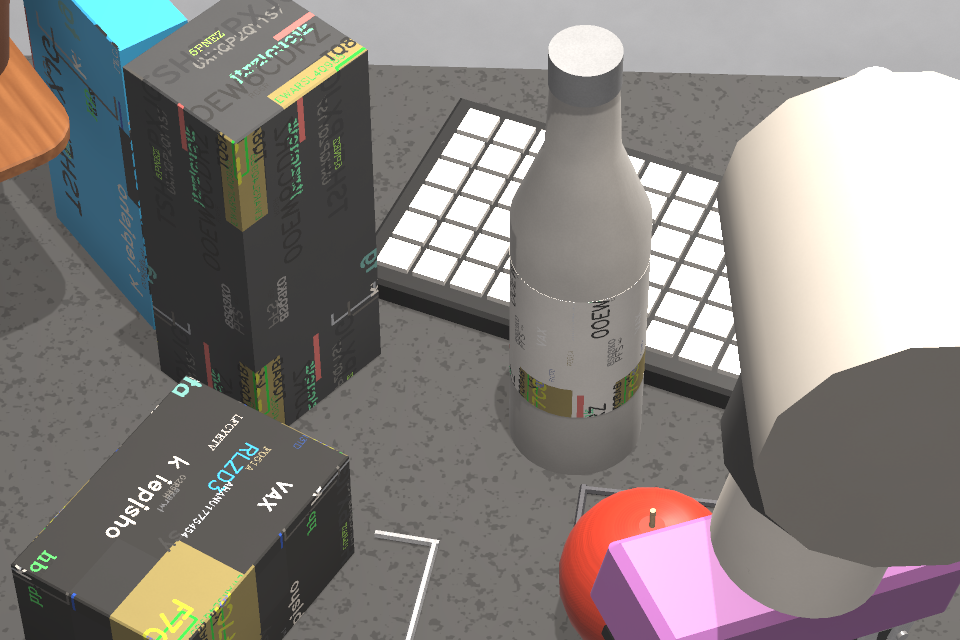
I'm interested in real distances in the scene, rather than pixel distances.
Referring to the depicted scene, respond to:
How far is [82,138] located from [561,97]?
0.272 metres

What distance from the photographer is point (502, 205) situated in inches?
56.99

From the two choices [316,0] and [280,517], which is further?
[316,0]

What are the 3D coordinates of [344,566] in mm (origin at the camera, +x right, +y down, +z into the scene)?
(-59, 108, 1324)

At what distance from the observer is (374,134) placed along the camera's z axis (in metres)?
1.503

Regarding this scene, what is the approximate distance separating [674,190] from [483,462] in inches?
7.17

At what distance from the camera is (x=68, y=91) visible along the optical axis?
136.4cm

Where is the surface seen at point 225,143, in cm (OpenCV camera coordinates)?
(-10.3, -7.2, 123.0)

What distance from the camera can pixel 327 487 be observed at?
4.174ft

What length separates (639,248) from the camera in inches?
49.79

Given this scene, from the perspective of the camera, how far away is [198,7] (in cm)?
199.5

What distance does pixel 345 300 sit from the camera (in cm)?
135.6

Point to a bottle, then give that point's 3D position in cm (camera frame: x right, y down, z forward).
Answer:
(579, 271), at (4.1, -2.0, 125.8)

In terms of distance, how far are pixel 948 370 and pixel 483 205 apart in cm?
58.6

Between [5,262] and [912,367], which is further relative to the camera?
[5,262]

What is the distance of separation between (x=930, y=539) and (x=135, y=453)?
1.453ft

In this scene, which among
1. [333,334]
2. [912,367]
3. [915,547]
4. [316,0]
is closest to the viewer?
[912,367]

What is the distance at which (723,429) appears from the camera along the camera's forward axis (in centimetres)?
99.5
